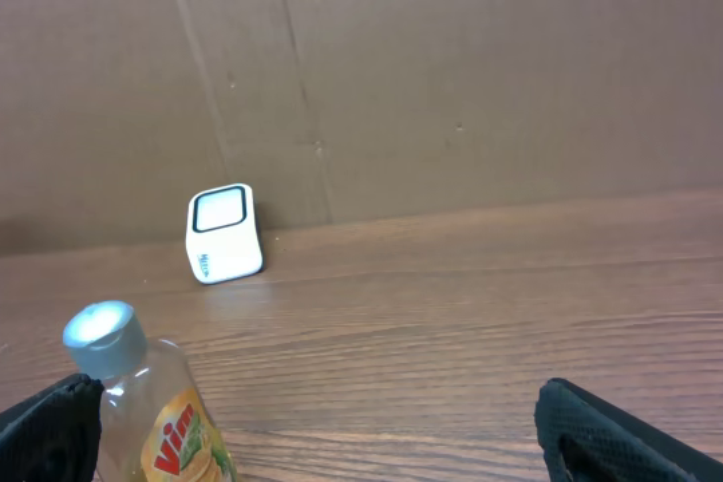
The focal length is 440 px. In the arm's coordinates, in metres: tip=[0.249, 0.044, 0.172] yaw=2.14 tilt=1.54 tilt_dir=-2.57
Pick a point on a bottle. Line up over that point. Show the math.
Bottle: pixel (162, 442)
Spot straight below the gripper: below the picture
Offset right in the picture ≈ -0.100 m
Offset up in the picture ≈ 0.072 m
Picture right, in the arm's axes = (cos(yaw), sin(yaw)) = (cos(2.14), sin(2.14)) = (-0.539, 0.842)
Picture up, in the arm's axes = (-sin(yaw), cos(yaw)) = (-0.842, -0.539)
Move = offset right × picture right + offset up × picture up = -0.100 × (-0.539, 0.842) + 0.072 × (-0.842, -0.539) = (-0.007, -0.123) m
Target = tip + move = (0.249, 0.044) + (-0.007, -0.123) = (0.242, -0.079) m
Length of the move = √((-0.007)² + (-0.123)²) = 0.123 m
Lined up before moving (within 0.02 m)? 0.123 ≥ 0.02, so no
